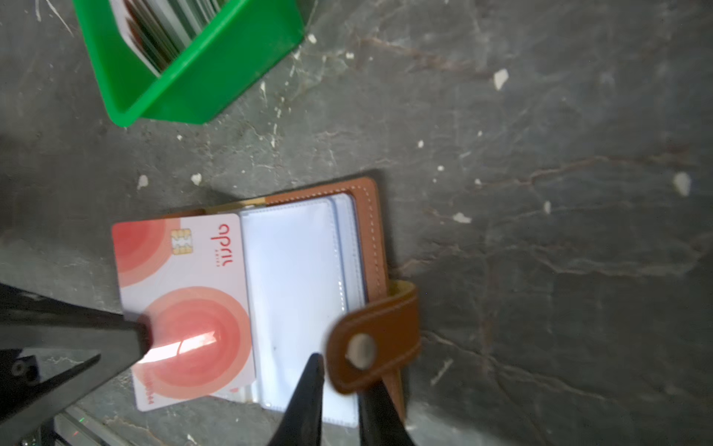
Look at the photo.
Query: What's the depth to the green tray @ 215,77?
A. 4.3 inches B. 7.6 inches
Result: A. 4.3 inches
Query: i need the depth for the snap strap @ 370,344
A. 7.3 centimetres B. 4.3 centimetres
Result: A. 7.3 centimetres
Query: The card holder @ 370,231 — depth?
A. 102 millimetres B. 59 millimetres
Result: A. 102 millimetres
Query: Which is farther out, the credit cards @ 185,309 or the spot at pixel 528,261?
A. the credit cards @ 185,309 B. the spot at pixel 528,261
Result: A. the credit cards @ 185,309
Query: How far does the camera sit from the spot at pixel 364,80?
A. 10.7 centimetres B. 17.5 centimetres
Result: A. 10.7 centimetres
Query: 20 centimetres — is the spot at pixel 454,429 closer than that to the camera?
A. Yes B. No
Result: A. Yes
